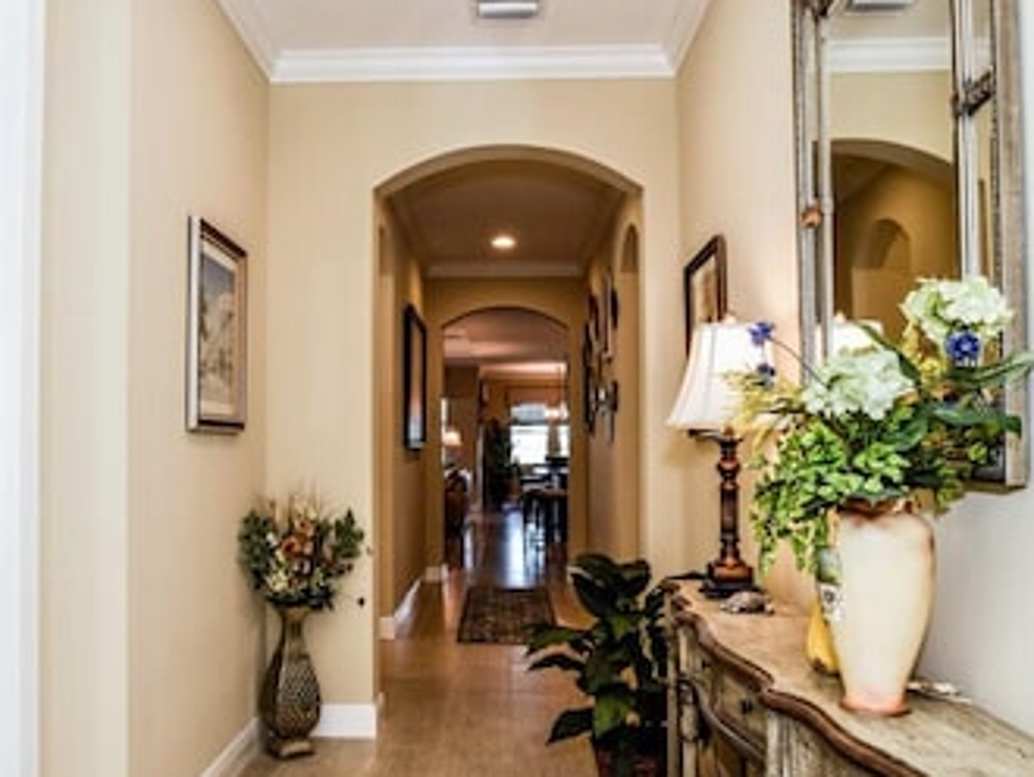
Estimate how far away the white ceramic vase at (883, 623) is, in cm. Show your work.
Edge pixels: (886, 509), (882, 715)
Physical span: about 30.6 cm
Span in the image = sqrt((886 - 882)^2 + (715 - 509)^2) = 206 px
Focal length: about 900 px
Depth = focal length * physical span / span in the image = 900 * 30.6 / 206 = 133.7 cm
